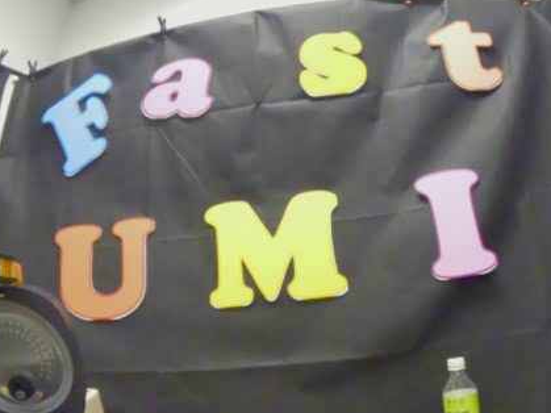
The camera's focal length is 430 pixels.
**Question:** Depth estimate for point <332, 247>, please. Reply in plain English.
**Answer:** The camera is 1073 mm from point <332, 247>.

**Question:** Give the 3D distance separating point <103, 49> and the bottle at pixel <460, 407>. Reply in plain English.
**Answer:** Around 1703 mm, point to point.

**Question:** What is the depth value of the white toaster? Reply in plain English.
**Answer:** I can't answer that: there isn't a white toaster in the photo.

